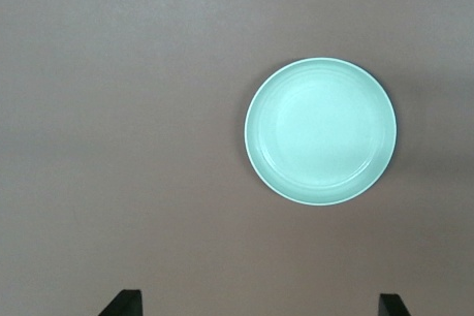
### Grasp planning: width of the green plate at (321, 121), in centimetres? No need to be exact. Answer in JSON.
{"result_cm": 20}

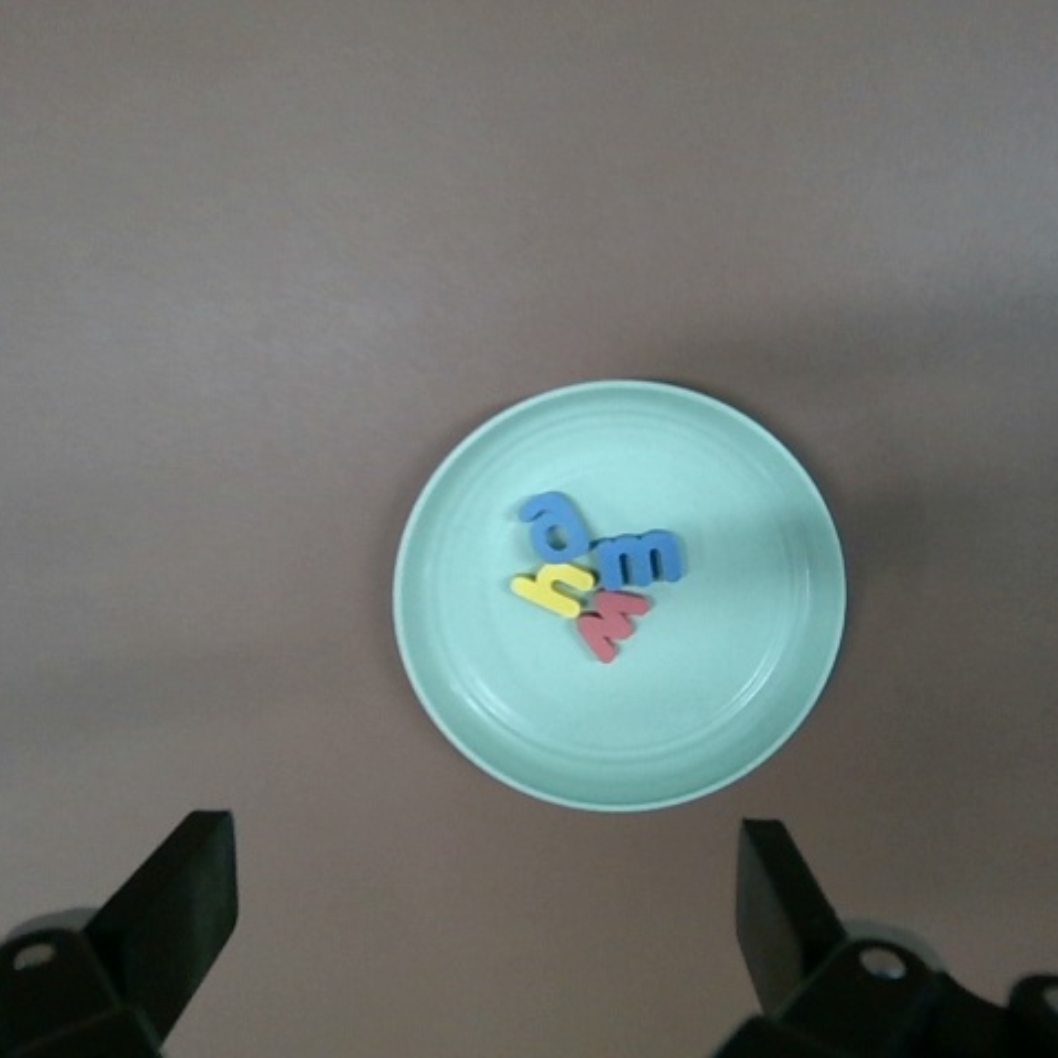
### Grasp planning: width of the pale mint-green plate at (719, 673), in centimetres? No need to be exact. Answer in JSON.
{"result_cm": 20}

